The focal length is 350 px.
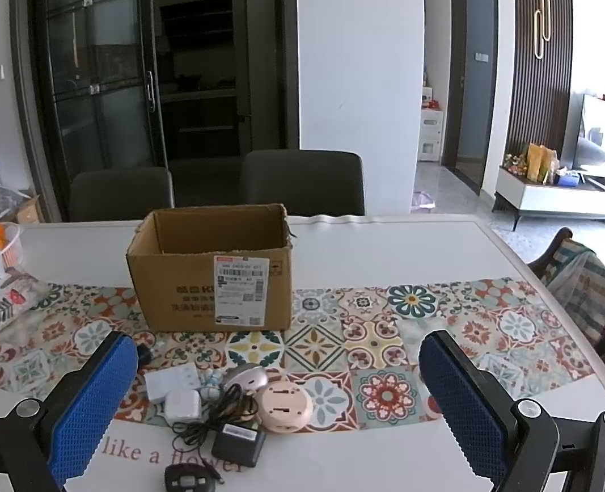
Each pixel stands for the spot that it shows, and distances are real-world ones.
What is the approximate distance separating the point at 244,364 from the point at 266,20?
66.20 inches

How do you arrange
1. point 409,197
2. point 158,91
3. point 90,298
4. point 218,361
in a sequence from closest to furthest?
point 218,361, point 90,298, point 158,91, point 409,197

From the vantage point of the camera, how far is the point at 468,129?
3.499 meters

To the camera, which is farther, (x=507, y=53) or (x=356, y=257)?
(x=507, y=53)

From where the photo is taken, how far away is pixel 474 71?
3.174 meters

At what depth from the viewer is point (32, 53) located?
1.308 metres

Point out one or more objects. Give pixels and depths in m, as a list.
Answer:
- open cardboard box [215,274]: 0.477 m

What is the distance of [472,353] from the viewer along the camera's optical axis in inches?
19.43

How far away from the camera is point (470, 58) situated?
3120 mm

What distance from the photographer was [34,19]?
1212 mm

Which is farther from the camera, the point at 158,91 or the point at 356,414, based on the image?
the point at 158,91

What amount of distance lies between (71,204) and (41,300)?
467 mm

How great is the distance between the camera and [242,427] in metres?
0.361

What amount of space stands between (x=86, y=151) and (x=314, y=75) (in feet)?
4.443

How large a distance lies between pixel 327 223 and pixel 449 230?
32.0 centimetres

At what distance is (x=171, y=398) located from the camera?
39.4 cm

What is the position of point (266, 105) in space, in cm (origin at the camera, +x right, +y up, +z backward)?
(-18.3, 74.6, -174.7)

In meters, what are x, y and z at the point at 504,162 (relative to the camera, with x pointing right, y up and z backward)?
(1.691, 0.674, -2.495)
